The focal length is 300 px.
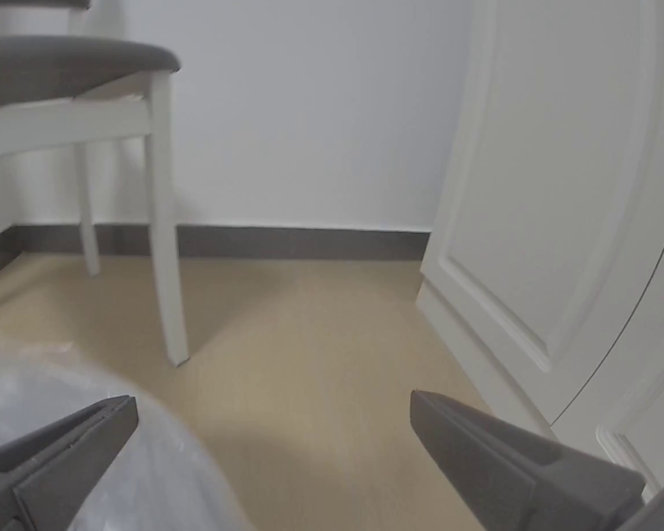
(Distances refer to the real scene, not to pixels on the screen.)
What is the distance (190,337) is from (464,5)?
0.988m

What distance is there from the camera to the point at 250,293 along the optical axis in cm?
63.3

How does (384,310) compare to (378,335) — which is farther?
(384,310)

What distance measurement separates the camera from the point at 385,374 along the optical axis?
50.1 cm

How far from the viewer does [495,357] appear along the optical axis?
453 mm

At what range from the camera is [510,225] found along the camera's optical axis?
1.400 feet

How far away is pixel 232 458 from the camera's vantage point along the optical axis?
1.050 ft

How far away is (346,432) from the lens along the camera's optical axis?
1.278 feet

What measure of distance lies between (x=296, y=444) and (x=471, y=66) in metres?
0.669

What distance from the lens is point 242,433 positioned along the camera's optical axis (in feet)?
1.158

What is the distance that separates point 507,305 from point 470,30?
67.2 cm

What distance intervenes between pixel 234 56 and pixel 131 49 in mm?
424

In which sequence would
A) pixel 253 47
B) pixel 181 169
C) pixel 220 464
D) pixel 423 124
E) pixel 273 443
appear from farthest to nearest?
1. pixel 423 124
2. pixel 181 169
3. pixel 253 47
4. pixel 273 443
5. pixel 220 464

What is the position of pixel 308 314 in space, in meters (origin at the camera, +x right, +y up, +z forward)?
(-0.046, -0.101, 0.608)

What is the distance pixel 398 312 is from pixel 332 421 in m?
0.324

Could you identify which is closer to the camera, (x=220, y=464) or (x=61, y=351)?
(x=220, y=464)

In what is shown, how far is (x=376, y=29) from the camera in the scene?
1.887ft

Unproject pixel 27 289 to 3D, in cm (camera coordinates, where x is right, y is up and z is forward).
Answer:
(-67.8, -6.7, 45.3)

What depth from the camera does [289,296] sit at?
65.3cm

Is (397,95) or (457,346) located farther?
(397,95)

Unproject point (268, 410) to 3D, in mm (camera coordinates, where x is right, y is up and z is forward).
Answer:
(-84, -207, 395)

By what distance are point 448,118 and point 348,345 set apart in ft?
2.025

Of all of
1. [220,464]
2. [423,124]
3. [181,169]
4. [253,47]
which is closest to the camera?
[220,464]
